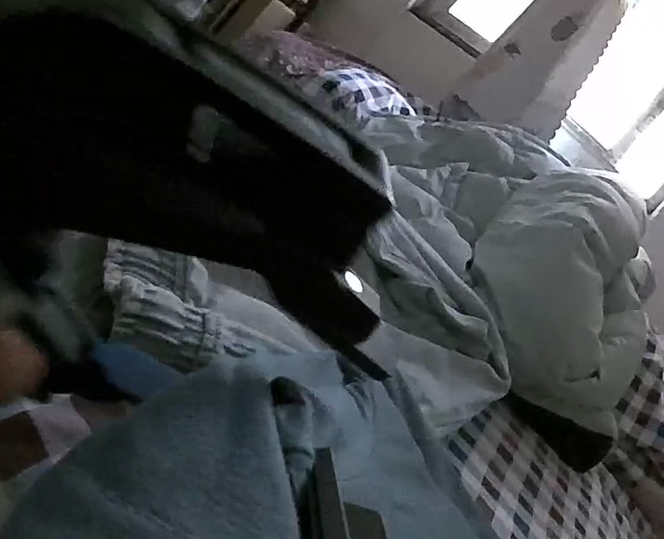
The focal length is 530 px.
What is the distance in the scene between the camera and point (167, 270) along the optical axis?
0.306 m

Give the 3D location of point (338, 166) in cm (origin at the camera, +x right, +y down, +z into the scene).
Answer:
(0.2, -2.3, 11.7)

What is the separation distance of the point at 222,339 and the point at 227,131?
0.554 ft

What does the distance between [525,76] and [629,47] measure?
0.414 m

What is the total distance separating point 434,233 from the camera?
68.6cm

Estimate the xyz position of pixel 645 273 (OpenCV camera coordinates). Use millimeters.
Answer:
(601, -8, 887)

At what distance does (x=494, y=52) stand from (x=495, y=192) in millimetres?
702

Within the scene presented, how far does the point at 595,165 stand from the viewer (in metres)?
1.325

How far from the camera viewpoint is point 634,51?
4.292 feet

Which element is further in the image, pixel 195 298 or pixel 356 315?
pixel 195 298

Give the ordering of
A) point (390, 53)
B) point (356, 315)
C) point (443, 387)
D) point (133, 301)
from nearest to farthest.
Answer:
point (356, 315) < point (133, 301) < point (443, 387) < point (390, 53)

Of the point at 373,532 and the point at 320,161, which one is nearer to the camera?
the point at 373,532

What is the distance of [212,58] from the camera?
10.3 cm

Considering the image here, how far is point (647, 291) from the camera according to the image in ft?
3.220

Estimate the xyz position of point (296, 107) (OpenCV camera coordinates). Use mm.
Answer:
(-8, -38, 120)

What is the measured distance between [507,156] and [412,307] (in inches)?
18.83

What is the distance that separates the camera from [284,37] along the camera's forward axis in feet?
3.579

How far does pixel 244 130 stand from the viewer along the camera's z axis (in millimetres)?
107

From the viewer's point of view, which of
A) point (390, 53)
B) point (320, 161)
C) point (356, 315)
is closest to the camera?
point (320, 161)

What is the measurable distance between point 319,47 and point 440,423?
0.996 meters

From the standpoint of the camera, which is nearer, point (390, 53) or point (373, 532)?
point (373, 532)

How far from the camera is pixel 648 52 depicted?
1293mm

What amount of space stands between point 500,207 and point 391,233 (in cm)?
30.8
